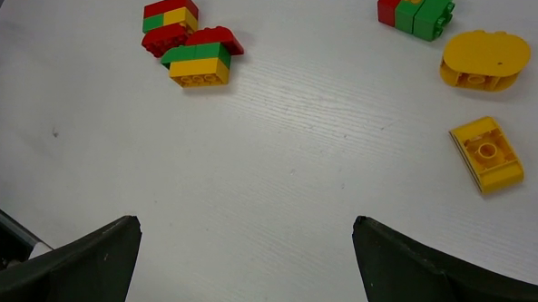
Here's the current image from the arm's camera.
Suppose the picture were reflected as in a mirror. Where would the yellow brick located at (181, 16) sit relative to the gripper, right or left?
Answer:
Right
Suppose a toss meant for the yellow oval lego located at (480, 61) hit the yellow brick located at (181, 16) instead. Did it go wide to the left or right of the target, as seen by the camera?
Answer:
Left
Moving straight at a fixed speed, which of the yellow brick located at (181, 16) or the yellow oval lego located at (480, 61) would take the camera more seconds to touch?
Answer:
The yellow brick
